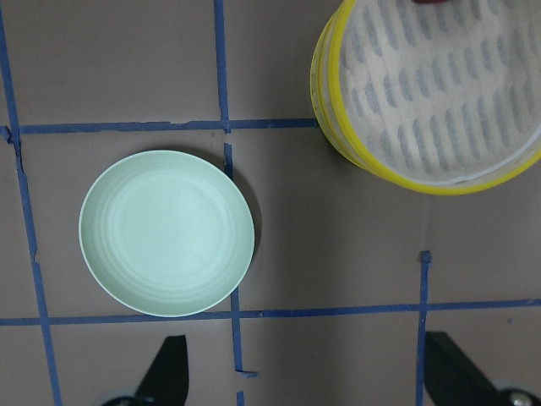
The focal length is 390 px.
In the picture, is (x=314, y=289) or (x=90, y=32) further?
(x=314, y=289)

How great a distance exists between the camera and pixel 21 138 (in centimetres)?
44.7

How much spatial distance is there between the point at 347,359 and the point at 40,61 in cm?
51.3

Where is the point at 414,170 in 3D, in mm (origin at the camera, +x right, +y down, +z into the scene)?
(136, -33, 377)

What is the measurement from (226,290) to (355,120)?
245 mm

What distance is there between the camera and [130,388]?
517 millimetres

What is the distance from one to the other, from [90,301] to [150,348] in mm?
96

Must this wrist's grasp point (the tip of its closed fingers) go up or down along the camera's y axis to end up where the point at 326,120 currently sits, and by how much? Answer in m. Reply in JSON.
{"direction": "up", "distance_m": 0.140}

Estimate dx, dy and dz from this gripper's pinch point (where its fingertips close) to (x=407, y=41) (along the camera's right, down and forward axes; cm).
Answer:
(11.0, -20.6, 19.6)

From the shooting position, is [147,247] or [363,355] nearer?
[147,247]

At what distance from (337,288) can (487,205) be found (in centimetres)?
20.9

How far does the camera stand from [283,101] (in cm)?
44.7

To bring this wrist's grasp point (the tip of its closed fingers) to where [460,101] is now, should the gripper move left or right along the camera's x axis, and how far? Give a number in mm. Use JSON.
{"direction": "right", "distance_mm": 163}

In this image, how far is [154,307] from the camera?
18.55 inches

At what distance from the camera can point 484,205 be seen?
0.478 meters

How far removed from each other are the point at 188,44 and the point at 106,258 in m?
0.263

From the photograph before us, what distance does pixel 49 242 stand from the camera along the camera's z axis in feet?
1.552

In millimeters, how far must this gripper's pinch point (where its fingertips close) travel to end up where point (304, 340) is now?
368

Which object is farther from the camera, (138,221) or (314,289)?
(314,289)

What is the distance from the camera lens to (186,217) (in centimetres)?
46.6

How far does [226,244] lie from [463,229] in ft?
0.958

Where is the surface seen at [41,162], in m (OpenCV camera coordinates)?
(-0.268, -0.048, 0.454)

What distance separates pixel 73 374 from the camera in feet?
1.673

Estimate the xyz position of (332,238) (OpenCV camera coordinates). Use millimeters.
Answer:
(73, 41, 481)

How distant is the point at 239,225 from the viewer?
462 mm
